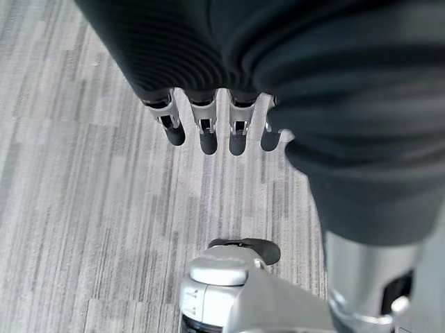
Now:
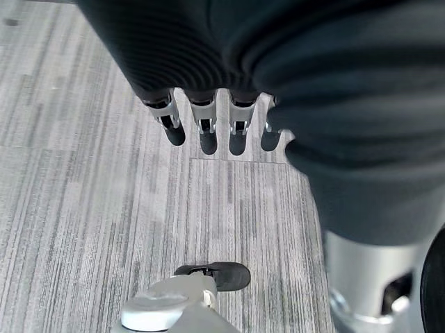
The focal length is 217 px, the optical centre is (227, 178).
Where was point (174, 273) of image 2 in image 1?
[208, 245]
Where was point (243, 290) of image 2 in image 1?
[272, 265]
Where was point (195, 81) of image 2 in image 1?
on the gripper
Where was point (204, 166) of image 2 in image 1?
hidden
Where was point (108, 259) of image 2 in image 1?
[151, 228]
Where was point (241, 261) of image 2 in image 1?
[272, 239]
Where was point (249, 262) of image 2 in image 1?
[280, 241]
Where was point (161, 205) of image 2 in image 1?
[197, 182]
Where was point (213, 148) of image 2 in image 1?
on the gripper
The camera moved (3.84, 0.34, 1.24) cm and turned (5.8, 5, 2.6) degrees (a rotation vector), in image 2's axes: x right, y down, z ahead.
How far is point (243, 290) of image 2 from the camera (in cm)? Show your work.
Match in image 1: (272, 265)
Lens distortion: small
Corrected for the turn = (272, 265) rotated by (-5.8, -5, -2.6) degrees = (259, 288)
Parallax in x = 259 - 243 = 16 px
Pixels from centre = 259 - 227 = 32 px
Depth = (focal length * move right - pixels from centre * move ahead) / parallax = (217 * 3.84 - 32 * 1.24) / 16 = (833.28 - 39.68) / 16 = 793.6 / 16 = 49.6 cm
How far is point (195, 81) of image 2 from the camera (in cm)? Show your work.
Match in image 1: it moves with the camera, so can't triangulate
Depth ~ 8.6 cm
